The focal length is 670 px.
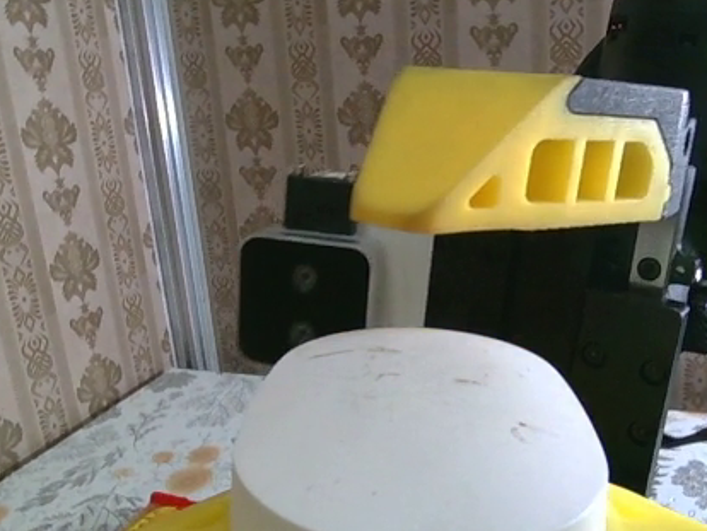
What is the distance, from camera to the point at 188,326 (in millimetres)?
857

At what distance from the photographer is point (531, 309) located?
170 mm

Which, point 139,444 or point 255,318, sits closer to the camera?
point 255,318

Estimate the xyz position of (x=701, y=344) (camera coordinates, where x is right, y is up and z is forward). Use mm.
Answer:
(113, -25, 206)

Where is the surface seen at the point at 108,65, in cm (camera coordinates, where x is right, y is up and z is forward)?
(-26.8, 22.0, 75.8)

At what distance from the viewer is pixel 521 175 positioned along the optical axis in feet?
0.334

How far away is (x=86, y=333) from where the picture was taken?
2.424ft

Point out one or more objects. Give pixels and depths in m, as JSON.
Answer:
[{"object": "white pebble-shaped charging case", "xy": [419, 484], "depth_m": 0.060}]

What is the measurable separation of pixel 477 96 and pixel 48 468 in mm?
646

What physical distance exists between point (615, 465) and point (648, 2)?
0.146 meters

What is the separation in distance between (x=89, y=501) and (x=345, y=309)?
47.7 centimetres

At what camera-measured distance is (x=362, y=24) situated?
704 mm

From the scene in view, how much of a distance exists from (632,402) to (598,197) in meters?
0.066

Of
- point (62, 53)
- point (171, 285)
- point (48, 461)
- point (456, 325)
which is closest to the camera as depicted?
point (456, 325)

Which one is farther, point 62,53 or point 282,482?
point 62,53

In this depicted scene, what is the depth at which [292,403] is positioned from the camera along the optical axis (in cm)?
7.4

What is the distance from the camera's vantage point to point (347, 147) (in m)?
0.746

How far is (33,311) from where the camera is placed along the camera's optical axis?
67.3 centimetres
